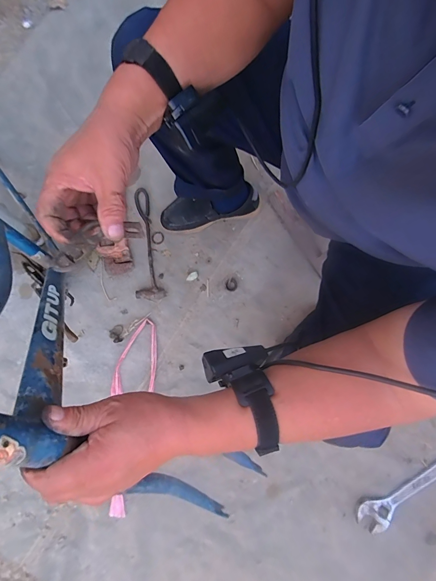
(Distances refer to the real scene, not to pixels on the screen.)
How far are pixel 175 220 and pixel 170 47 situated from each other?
55.2 centimetres

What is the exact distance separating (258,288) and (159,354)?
1.002ft

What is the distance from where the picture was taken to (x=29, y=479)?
25.8cm

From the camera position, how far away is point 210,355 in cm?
35.9

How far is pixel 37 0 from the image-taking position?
890 millimetres

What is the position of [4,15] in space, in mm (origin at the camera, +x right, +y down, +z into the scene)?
(-599, -771, 907)

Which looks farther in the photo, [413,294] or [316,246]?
[316,246]

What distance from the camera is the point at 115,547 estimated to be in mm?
769

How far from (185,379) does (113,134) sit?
2.091 ft

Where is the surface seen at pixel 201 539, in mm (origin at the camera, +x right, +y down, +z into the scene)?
(-39, 593, 769)

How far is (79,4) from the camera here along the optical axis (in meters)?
0.903

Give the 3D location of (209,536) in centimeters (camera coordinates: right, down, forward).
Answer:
(-2.1, 58.3, 76.6)

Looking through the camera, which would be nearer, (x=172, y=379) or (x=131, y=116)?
(x=131, y=116)

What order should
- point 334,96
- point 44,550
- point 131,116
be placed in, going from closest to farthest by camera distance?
point 334,96 → point 131,116 → point 44,550

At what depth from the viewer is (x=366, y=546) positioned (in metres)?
0.755

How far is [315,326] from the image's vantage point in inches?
18.12

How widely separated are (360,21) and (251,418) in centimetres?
30.7

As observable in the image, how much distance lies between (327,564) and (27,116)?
4.501 feet

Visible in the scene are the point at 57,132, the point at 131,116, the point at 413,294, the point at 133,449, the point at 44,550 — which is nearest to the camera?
the point at 133,449

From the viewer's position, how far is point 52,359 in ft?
1.196

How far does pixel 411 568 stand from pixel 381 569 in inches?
2.97

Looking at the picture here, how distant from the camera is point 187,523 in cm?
77.0

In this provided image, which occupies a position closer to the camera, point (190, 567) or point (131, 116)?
point (131, 116)
